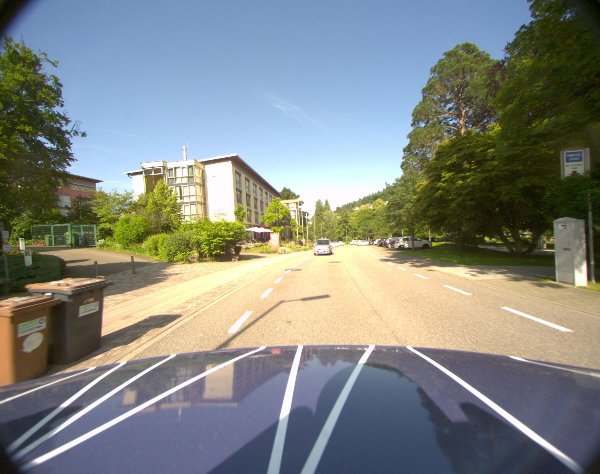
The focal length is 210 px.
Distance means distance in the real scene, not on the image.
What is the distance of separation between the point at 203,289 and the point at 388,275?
24.1 ft

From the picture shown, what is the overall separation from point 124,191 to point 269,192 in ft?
123

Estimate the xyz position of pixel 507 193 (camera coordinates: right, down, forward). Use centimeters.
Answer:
(960, -198, 976)

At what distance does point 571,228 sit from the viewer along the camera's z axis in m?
5.35

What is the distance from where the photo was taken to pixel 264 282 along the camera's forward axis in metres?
8.31

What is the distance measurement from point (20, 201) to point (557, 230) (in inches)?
1477

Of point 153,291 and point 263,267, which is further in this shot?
point 263,267

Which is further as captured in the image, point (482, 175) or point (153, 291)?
point (482, 175)

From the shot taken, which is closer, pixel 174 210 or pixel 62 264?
pixel 62 264

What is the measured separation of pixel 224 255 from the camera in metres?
13.9

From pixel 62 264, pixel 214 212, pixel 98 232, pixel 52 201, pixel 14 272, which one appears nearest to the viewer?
pixel 14 272

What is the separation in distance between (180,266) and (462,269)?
15.0 metres

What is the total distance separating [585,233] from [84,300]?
461 inches

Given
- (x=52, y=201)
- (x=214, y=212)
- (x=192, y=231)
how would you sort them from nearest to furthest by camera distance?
(x=192, y=231) < (x=52, y=201) < (x=214, y=212)

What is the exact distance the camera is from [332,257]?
18716 mm

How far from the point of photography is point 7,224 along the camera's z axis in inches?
425

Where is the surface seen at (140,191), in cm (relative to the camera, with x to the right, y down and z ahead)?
(-2674, -755, 3564)

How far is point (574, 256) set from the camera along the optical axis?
5319 mm

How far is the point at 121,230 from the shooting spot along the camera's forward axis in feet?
56.8

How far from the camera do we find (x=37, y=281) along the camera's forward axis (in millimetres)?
7387

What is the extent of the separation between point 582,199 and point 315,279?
7.73 m

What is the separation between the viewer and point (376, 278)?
8516mm

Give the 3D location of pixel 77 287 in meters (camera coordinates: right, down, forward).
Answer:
(-8.60, 1.95, 8.21)
